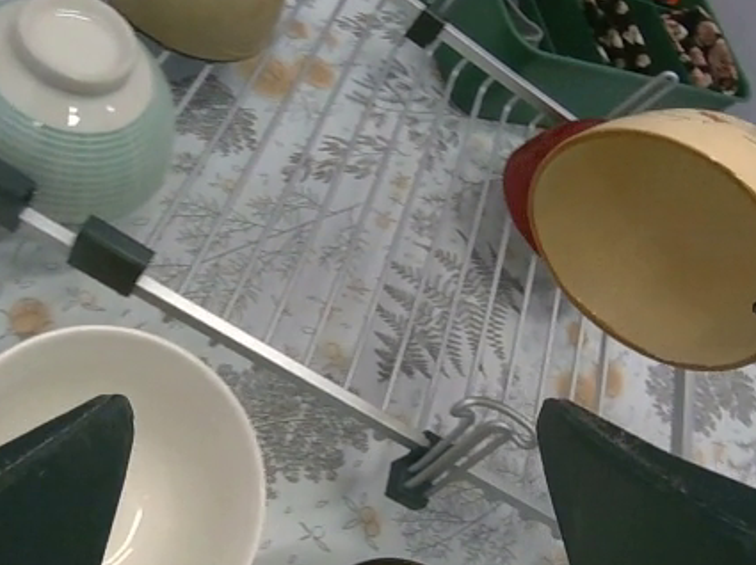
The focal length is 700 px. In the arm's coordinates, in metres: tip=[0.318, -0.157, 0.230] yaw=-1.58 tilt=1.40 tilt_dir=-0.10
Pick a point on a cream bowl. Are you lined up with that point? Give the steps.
Cream bowl: at (182, 548)
Where the gripper would land, going straight down: (136, 551)
Gap right in the picture ~ 0.014 m
Gap up in the picture ~ -0.001 m
Picture right, in the arm's axes = (cos(yaw), sin(yaw)) = (cos(-1.58), sin(-1.58)) = (-0.009, -1.000)
Picture up, in the arm's axes = (-sin(yaw), cos(yaw)) = (1.000, -0.009)
Move = gap right * picture right + gap up * picture up = 0.014 * (-0.009, -1.000) + (-0.001) * (1.000, -0.009) = (-0.001, -0.014) m
New position = tip + move = (0.318, -0.157) + (-0.001, -0.014) = (0.317, -0.171) m
Distance to move = sqrt((-0.001)**2 + (-0.014)**2) = 0.014 m
Lined up (within 0.02 m)? 0.014 < 0.02, so yes
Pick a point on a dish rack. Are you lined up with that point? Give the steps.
Dish rack: at (411, 242)
Where the gripper would land, going straight down: (136, 551)
Gap right in the picture ~ 0.160 m
Gap up in the picture ~ 0.224 m
Picture right, in the arm's axes = (cos(yaw), sin(yaw)) = (cos(-1.58), sin(-1.58)) = (-0.009, -1.000)
Picture up, in the arm's axes = (-sin(yaw), cos(yaw)) = (1.000, -0.009)
Move = gap right * picture right + gap up * picture up = 0.160 * (-0.009, -1.000) + 0.224 * (1.000, -0.009) = (0.223, -0.162) m
New position = tip + move = (0.318, -0.157) + (0.223, -0.162) = (0.541, -0.319) m
Distance to move = sqrt(0.223**2 + (-0.162)**2) = 0.276 m
Lined up (within 0.02 m)? 0.276 >= 0.02, so no
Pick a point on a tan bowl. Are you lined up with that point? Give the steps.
Tan bowl: at (671, 214)
Where the gripper would land, going straight down: (136, 551)
Gap right in the picture ~ 0.141 m
Gap up in the picture ~ 0.107 m
Picture right, in the arm's axes = (cos(yaw), sin(yaw)) = (cos(-1.58), sin(-1.58)) = (-0.009, -1.000)
Picture up, in the arm's axes = (-sin(yaw), cos(yaw)) = (1.000, -0.009)
Move = gap right * picture right + gap up * picture up = 0.141 * (-0.009, -1.000) + 0.107 * (1.000, -0.009) = (0.106, -0.142) m
New position = tip + move = (0.318, -0.157) + (0.106, -0.142) = (0.424, -0.299) m
Distance to move = sqrt(0.106**2 + (-0.142)**2) = 0.177 m
Lined up (within 0.02 m)? 0.177 >= 0.02, so no
